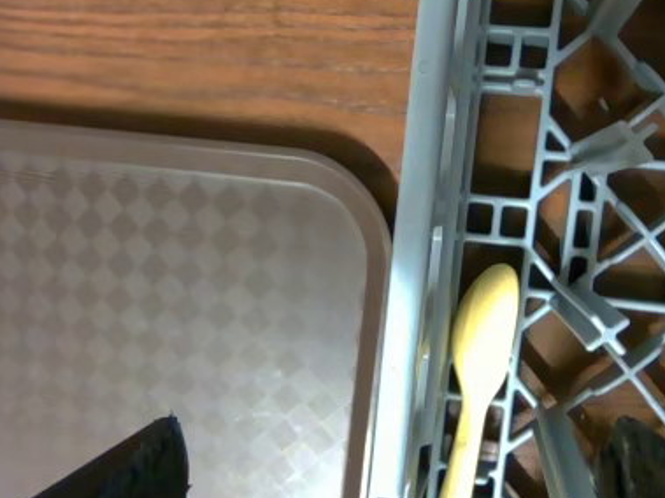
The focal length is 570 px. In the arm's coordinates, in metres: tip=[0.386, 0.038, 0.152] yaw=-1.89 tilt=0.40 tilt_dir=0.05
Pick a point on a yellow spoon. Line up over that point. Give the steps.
Yellow spoon: at (485, 328)
Spot straight below the gripper: (422, 374)
Offset right in the image ≈ 0.017 m
Offset up in the image ≈ 0.002 m
Image right, in the arm's axes = (cos(yaw), sin(yaw)) = (cos(-1.89), sin(-1.89)) = (-0.314, -0.949)
Image up, in the arm's axes = (-sin(yaw), cos(yaw)) = (0.949, -0.314)
Move = offset right × image right + offset up × image up = 0.017 × (-0.314, -0.949) + 0.002 × (0.949, -0.314) = (-0.003, -0.017) m
Goal = tip + move = (0.386, 0.038) + (-0.003, -0.017) = (0.383, 0.021) m
Length of the move = √((-0.003)² + (-0.017)²) = 0.017 m
Lined up to begin with (within 0.02 m)? 0.017 < 0.02, so yes
